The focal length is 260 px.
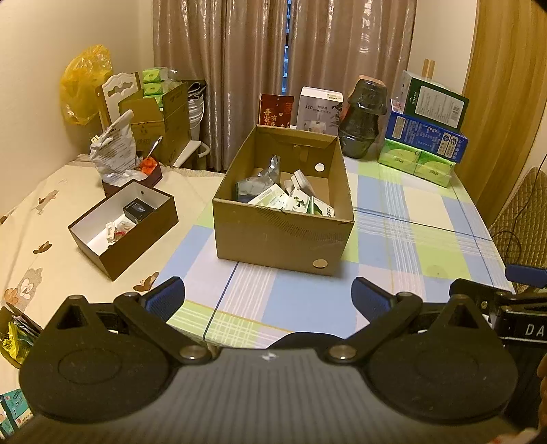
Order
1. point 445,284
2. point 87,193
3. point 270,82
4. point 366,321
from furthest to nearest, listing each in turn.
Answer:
1. point 270,82
2. point 87,193
3. point 445,284
4. point 366,321

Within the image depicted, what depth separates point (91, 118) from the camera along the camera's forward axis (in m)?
1.138

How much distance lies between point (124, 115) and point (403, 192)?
45.34 inches

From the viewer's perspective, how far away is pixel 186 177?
1129mm

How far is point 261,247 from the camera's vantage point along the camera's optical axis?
1.359 ft

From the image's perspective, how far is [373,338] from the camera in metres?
0.064

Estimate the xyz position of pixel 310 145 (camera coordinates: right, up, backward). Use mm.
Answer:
(107, 182, -623)

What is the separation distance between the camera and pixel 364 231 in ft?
1.766

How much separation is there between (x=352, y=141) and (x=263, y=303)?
58.4 centimetres

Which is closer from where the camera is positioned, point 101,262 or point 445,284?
point 445,284

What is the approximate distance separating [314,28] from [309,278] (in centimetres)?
163.7

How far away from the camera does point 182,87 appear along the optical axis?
127.5 centimetres

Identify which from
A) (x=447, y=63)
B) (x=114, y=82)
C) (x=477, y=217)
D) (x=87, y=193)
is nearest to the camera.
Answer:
(x=477, y=217)

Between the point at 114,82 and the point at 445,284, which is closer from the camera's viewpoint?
the point at 445,284

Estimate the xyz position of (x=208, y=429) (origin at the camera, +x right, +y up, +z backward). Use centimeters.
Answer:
(-1.1, -4.1, -3.5)

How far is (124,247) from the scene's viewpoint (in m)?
0.691

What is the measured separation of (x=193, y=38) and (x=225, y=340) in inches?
75.27

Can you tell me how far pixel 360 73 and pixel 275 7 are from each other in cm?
71.6

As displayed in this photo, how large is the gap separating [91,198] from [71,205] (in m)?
0.116

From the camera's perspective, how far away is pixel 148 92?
128.8 centimetres

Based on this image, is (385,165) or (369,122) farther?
(385,165)

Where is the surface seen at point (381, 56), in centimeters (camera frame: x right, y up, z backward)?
(72.8, 104.1, -129.2)

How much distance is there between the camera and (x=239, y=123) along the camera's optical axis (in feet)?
5.947
